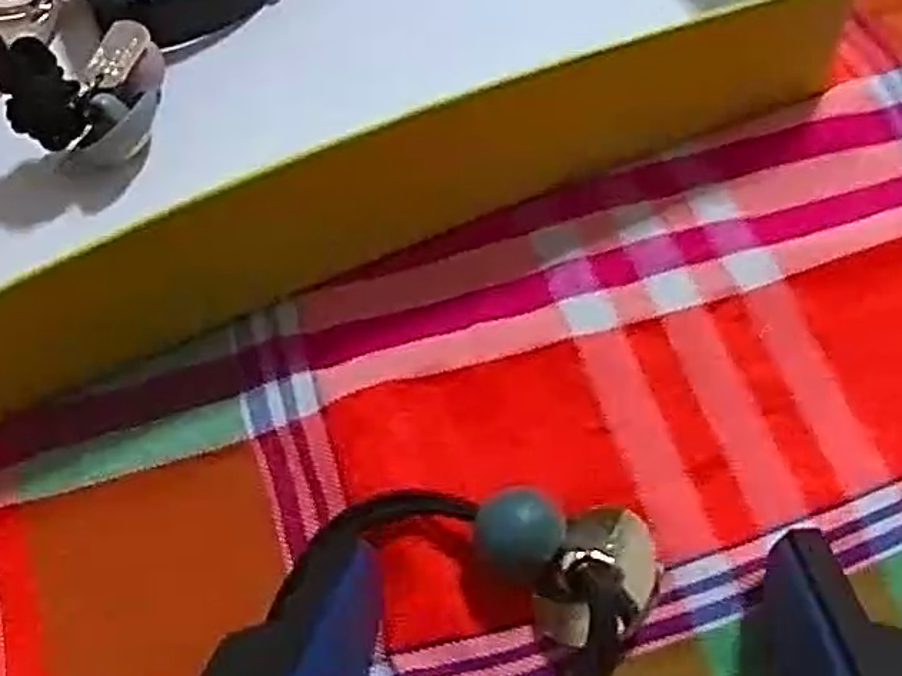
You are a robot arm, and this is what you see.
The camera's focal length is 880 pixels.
[INFO] the teal bead width estimate: 12 millimeters
[INFO] proximity winner the box at <608, 59> vs the teal bead: the teal bead
[INFO] the teal bead at <521, 529> to the box at <608, 59> dist: 77 millimeters
